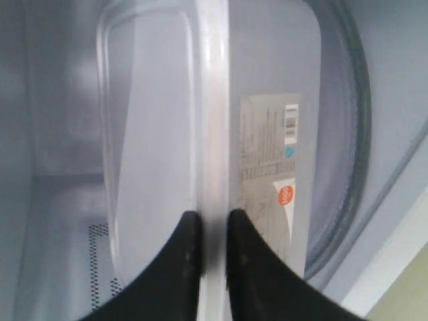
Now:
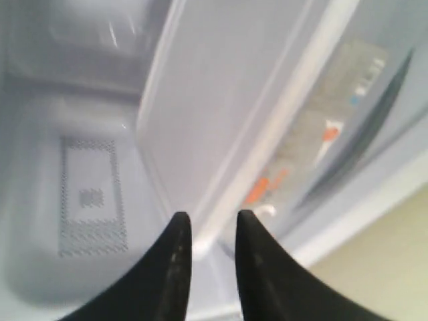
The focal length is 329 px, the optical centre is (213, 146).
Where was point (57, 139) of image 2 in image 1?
[86, 227]
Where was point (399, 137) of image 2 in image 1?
[387, 189]
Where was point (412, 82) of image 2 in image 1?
[384, 135]
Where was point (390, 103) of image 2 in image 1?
[371, 157]
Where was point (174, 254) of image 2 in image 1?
on the gripper
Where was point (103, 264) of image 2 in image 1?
out of view
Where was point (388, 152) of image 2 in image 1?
[381, 205]
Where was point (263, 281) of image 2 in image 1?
on the gripper
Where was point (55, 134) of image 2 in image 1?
[84, 223]
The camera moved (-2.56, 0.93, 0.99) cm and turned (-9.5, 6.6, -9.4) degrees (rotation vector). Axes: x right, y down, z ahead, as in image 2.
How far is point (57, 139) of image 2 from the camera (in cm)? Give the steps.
Same point in image 1: (86, 227)
Lens distortion: small
With the camera's turn undone = (86, 227) rotated by (9.5, -6.6, 9.4) degrees = (36, 148)
Shift in x = 36 - 57 = -21 px
Pixels from centre = 36 - 213 = -177 px
Depth = (focal length * move right - pixels from centre * move ahead) / shift = (329 * (-2.56) - (-177) * 0.99) / (-21) = (-842.24 - (-175.23)) / (-21) = -667.01 / (-21) = 31.8 cm
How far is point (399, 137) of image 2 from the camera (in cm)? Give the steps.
Same point in image 1: (387, 189)
Lens distortion: small
With the camera's turn undone = (387, 189) rotated by (9.5, -6.6, 9.4) degrees = (335, 157)
Shift in x = 335 - 399 = -64 px
Pixels from centre = 335 - 213 = 122 px
Depth = (focal length * move right - pixels from centre * move ahead) / shift = (329 * (-2.56) - 122 * 0.99) / (-64) = (-842.24 - 120.78) / (-64) = -963.02 / (-64) = 15.0 cm
